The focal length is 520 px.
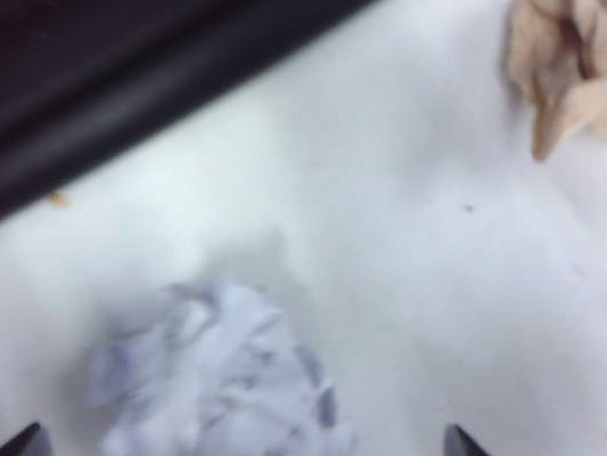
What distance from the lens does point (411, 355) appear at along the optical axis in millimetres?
130

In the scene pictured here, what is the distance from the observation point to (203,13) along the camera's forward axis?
0.402 ft

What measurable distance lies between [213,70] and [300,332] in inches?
2.75

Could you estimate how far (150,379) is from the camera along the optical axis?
10.7 cm

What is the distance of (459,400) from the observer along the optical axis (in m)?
0.128

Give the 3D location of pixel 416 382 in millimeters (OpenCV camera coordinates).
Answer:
(28, 38, 130)

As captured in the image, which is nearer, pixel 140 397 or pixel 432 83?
pixel 140 397

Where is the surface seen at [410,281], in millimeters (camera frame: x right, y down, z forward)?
(27, 13, 132)

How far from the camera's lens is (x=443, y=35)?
0.136 meters

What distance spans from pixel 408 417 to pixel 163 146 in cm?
9.5

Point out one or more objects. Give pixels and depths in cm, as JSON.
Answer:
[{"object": "tan paper ball", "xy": [585, 45], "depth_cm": 12.6}]

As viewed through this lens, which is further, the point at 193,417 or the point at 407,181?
the point at 407,181

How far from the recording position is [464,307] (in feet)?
0.427

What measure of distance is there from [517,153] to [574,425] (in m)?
0.067

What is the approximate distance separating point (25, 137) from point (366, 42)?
90 millimetres

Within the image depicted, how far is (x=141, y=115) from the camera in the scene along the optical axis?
0.427 feet

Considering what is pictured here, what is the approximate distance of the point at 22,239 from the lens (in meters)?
0.141

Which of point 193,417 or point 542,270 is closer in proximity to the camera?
point 193,417
